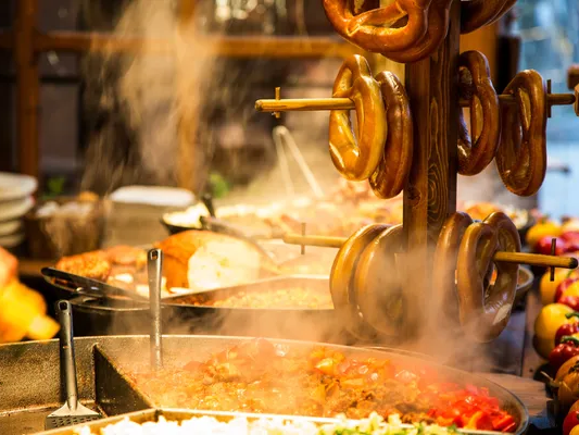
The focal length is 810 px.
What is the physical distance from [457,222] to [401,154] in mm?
230

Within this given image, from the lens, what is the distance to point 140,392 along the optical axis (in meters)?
2.20

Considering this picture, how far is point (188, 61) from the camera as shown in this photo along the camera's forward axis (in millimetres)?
6629

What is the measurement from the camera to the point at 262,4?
7.01 m

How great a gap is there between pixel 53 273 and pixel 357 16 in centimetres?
173

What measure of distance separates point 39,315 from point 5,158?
5806 mm

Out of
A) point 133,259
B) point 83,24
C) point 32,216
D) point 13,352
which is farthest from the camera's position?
point 83,24

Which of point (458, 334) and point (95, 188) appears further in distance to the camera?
point (95, 188)

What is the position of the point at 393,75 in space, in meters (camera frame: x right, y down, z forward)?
(0.28, -0.37, 2.13)

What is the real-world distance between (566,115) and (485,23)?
11.5 meters

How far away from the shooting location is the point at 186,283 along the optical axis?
3.56 metres

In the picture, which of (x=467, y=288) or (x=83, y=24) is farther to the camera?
(x=83, y=24)

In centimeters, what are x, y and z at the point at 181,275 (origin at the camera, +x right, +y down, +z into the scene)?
(-48, 26, 359)

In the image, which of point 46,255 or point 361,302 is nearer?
point 361,302

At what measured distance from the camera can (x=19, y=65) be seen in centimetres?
659

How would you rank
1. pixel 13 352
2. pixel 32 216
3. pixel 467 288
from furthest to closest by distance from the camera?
pixel 32 216 > pixel 13 352 > pixel 467 288

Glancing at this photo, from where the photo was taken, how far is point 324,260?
151 inches

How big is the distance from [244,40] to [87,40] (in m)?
1.28

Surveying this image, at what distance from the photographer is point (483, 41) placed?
237 inches

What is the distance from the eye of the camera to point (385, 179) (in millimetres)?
2120

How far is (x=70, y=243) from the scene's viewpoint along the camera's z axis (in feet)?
16.9

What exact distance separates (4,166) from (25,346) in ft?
19.1

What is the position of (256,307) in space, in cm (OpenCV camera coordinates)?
(-13, 35, 319)
